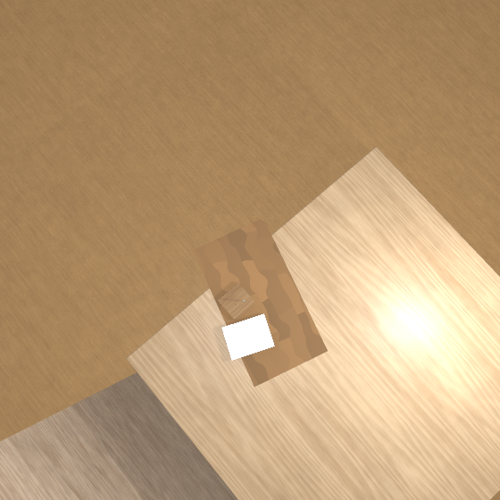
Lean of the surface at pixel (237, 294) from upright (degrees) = 90
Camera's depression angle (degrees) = 81
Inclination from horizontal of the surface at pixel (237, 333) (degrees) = 0
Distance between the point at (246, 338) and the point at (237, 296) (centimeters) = 11
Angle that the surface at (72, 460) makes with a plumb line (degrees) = 0
